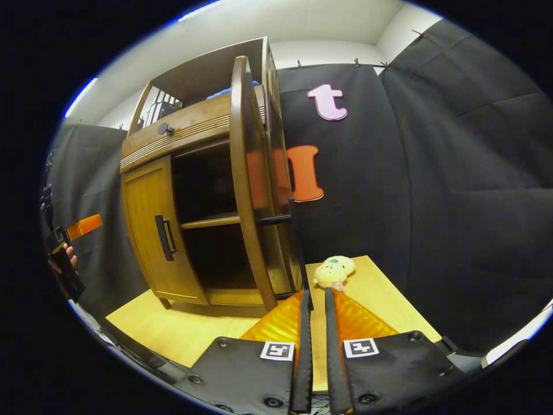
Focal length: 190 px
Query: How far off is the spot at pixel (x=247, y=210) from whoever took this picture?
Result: about 0.149 meters
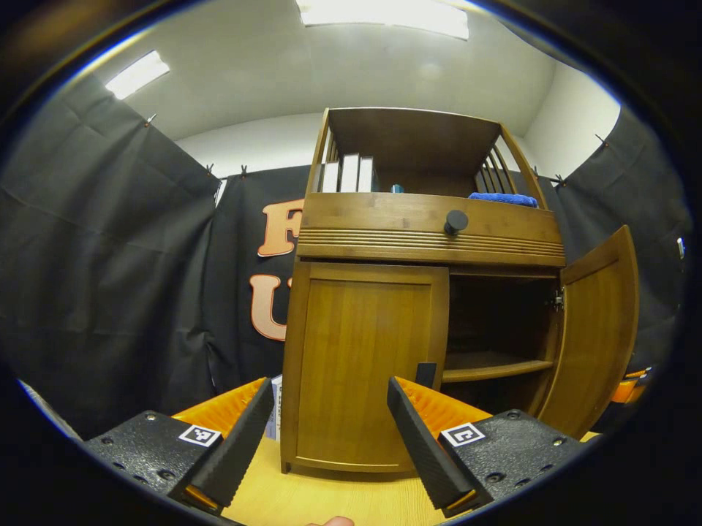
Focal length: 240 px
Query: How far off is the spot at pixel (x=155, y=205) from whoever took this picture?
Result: about 0.687 meters
